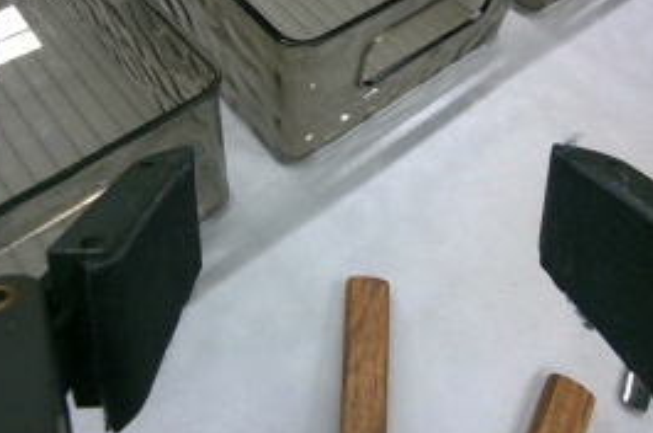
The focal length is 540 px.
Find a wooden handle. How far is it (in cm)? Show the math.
Pixel: (363, 382)
Edges: (342, 357), (386, 358)
Size in the image = √((386 − 342)² + (358 − 357)²) = 44 px
Real size ≈ 1.5 cm
Distance from the camera = focal length × real size / size in the image = 540 × 1.5 / 44 = 18.4 cm
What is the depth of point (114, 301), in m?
0.067
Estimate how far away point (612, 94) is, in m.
0.280
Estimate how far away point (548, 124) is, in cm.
26.5
